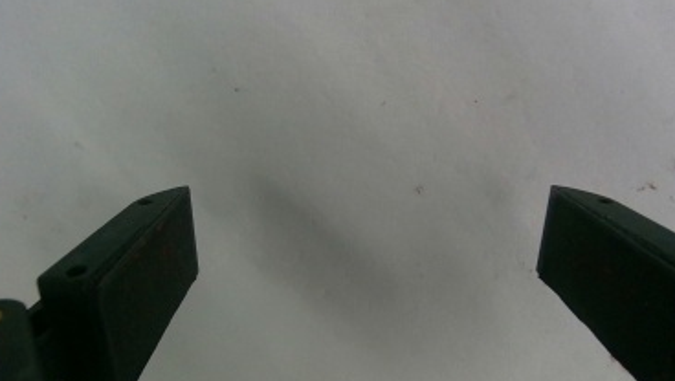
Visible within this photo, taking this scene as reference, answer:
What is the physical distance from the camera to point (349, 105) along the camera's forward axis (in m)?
0.113

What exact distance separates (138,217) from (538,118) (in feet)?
0.345

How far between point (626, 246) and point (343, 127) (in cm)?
7.1

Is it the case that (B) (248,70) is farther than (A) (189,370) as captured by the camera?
No

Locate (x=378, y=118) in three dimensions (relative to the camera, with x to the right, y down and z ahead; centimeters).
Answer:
(1.2, -2.1, 11.3)

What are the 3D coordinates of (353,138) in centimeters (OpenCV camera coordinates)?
(0.4, -1.5, 11.5)

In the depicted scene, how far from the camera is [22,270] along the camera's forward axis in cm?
12.5

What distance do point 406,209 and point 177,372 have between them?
0.092 m

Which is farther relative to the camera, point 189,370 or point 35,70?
point 189,370

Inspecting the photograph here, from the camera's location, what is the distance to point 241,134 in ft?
0.377

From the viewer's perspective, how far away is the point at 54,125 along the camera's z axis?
11.5cm

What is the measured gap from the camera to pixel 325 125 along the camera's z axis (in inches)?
4.49

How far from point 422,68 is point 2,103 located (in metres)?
0.122

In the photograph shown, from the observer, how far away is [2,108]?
114 millimetres

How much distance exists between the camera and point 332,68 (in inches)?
4.35

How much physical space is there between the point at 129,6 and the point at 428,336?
13.1cm

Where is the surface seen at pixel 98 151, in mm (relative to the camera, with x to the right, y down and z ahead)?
(-71, -12, 117)

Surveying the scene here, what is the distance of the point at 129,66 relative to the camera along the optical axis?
0.364 feet

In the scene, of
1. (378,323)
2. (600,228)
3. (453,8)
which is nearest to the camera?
(600,228)

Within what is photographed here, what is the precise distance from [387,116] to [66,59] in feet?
0.305

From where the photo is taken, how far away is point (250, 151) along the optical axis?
0.116m

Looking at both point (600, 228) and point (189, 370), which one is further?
point (189, 370)

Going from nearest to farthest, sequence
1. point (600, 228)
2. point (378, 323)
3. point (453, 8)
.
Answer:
point (600, 228) → point (453, 8) → point (378, 323)
